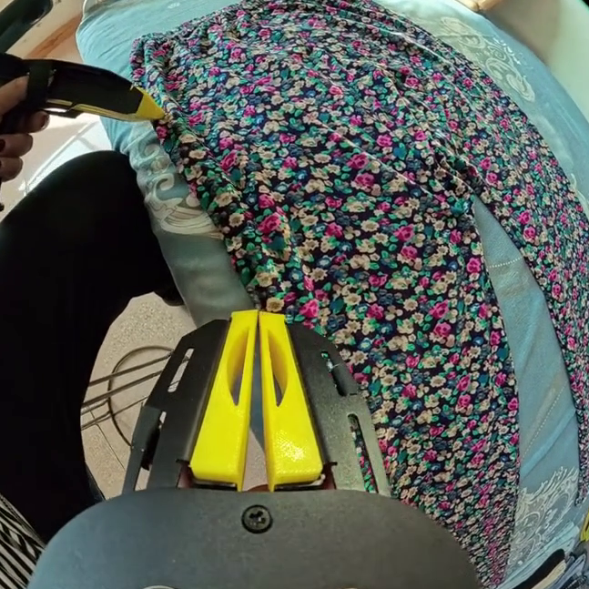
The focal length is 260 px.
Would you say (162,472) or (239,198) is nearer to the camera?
(162,472)

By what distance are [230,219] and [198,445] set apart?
0.180 metres

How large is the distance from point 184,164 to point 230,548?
259 millimetres

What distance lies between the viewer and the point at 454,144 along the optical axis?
24.5cm

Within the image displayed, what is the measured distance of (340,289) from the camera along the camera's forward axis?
0.218 m

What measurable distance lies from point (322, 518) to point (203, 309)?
0.617 ft

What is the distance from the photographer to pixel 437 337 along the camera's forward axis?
233 millimetres

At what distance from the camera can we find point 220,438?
60 millimetres

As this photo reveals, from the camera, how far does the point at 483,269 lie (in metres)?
0.230

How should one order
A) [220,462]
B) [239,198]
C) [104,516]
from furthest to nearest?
[239,198] → [220,462] → [104,516]

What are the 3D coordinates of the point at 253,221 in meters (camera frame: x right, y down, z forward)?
(-0.033, -0.062, 0.210)

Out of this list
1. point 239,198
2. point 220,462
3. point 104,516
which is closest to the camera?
point 104,516

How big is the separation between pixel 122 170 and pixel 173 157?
0.069 meters

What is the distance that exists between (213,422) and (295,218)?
192mm

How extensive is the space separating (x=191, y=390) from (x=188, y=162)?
21.3cm

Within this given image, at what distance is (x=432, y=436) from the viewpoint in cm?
20.3

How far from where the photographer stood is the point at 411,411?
206 millimetres

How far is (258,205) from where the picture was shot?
0.703ft

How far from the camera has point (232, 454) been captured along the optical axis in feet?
0.185

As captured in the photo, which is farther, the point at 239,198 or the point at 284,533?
the point at 239,198

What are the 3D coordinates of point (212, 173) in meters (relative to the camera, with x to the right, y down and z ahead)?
(-0.069, -0.109, 0.207)

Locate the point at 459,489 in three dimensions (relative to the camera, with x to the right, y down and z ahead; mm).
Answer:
(188, 199, 195)
